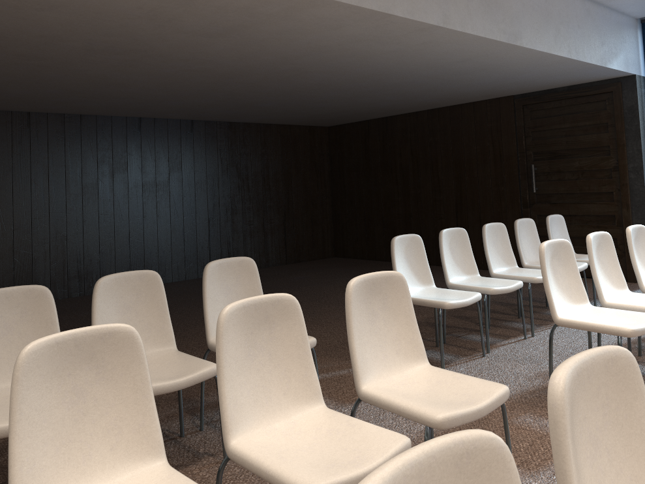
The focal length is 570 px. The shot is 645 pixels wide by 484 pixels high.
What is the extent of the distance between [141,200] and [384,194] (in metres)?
3.97

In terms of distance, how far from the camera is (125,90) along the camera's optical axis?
20.0ft

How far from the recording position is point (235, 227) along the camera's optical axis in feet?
30.8

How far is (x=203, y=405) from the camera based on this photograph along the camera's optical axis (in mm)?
3274

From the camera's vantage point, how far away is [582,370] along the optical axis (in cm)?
125

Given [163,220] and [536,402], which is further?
[163,220]

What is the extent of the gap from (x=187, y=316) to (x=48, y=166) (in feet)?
10.0

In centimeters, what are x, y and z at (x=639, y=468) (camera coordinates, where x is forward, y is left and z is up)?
(135, -70, -49)

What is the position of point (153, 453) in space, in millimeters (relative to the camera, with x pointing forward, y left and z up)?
(1834, 509, -628)

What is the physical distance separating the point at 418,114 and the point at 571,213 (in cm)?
285

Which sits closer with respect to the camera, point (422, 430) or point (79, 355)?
point (79, 355)

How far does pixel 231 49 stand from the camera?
14.9ft

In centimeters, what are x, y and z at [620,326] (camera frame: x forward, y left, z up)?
(315, -159, -44)

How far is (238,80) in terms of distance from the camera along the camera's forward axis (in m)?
5.82

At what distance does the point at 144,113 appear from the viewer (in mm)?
7884

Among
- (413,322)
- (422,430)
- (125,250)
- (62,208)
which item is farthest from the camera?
(125,250)

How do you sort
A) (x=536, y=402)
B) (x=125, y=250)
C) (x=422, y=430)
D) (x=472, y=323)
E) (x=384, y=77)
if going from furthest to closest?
(x=125, y=250) > (x=384, y=77) > (x=472, y=323) > (x=536, y=402) > (x=422, y=430)

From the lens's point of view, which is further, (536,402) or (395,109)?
(395,109)

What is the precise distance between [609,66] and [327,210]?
18.7 ft

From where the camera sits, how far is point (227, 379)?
200cm

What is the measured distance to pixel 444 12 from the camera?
163 inches

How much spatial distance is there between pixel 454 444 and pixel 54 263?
25.1ft

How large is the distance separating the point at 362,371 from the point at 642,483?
3.97 ft
